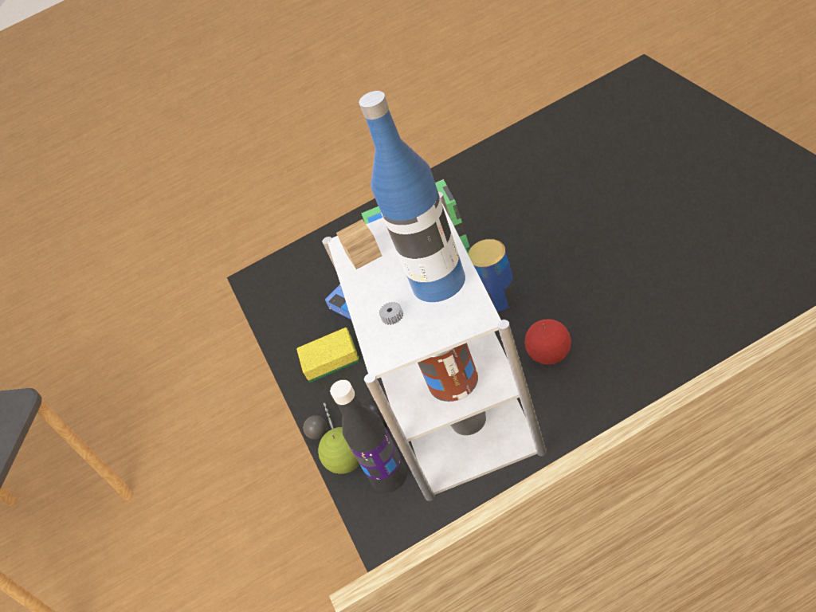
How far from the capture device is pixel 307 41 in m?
3.792

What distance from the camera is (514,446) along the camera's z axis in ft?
4.239

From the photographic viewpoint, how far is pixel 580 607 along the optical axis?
100.8 cm

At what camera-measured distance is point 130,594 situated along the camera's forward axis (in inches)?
81.62

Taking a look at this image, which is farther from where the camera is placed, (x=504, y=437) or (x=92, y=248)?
(x=92, y=248)

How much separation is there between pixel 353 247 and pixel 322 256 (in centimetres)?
55.3

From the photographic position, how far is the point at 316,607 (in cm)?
191.1

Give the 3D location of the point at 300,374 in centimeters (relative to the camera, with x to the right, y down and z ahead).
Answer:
(-19.5, 12.4, 153.0)

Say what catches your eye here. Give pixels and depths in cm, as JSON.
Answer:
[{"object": "ball", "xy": [315, 427], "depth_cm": 139.0}, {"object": "sponge", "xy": [327, 355], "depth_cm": 149.7}]

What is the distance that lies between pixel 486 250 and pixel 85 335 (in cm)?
184.4

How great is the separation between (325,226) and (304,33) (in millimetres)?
2340

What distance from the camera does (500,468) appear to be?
1.280 metres

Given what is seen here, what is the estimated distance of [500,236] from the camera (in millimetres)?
1629

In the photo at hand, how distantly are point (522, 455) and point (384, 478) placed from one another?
0.212 metres

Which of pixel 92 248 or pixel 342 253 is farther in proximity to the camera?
pixel 92 248

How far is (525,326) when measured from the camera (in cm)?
145.7

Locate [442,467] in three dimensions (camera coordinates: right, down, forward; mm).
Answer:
(54, 250, 1303)

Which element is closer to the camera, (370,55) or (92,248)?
(92,248)
